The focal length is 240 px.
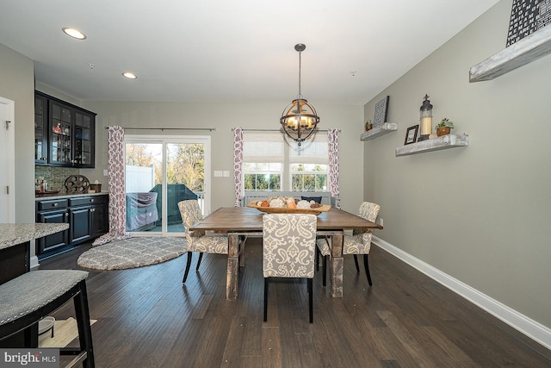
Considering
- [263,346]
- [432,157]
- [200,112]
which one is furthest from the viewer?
[200,112]

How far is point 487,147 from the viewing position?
215 cm

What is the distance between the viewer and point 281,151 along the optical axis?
4.78 meters

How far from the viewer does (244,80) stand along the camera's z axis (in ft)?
12.1

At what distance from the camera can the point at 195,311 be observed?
2.10 meters

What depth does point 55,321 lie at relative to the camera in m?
1.93

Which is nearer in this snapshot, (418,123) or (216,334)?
(216,334)

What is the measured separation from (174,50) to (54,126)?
2.57 metres

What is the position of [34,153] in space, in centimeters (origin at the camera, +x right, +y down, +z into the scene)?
(-318, -40, 315)

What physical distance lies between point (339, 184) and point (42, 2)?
15.1 feet

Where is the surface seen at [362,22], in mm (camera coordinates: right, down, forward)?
(844, -1571, 2328)

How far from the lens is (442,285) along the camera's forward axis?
2604 millimetres

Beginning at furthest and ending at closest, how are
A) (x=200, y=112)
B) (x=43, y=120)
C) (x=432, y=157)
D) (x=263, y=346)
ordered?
(x=200, y=112) → (x=43, y=120) → (x=432, y=157) → (x=263, y=346)

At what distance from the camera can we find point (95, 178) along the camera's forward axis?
472cm

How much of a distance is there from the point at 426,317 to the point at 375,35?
275 centimetres

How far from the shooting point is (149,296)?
2.36m

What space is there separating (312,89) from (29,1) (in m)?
3.37

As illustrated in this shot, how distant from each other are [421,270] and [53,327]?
3.71 m

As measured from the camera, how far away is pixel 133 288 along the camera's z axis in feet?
8.28

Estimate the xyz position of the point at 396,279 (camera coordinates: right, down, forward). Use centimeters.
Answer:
(140, 111, 277)

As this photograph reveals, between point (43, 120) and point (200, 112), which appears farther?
point (200, 112)

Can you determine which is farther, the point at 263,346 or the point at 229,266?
the point at 229,266

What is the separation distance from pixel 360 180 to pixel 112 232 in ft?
16.1
